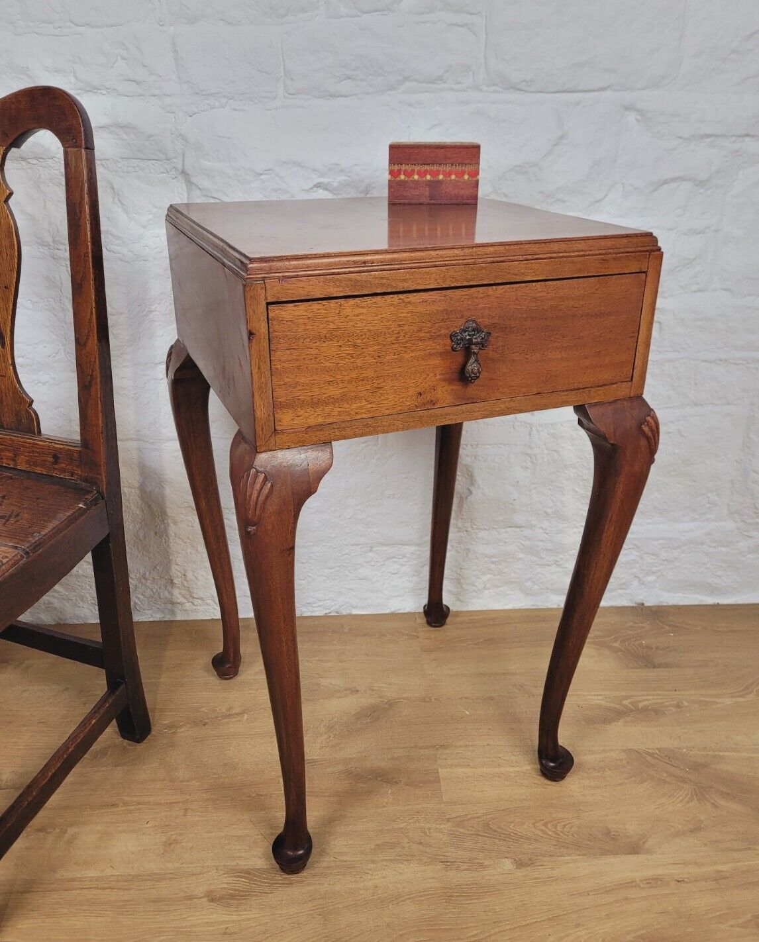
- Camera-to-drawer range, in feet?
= 3.6
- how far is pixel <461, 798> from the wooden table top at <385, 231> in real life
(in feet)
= 2.2
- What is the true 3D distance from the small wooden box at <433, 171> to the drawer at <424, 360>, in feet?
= 1.2
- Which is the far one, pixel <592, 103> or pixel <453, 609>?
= pixel <453, 609>
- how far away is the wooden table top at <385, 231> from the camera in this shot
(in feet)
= 3.8
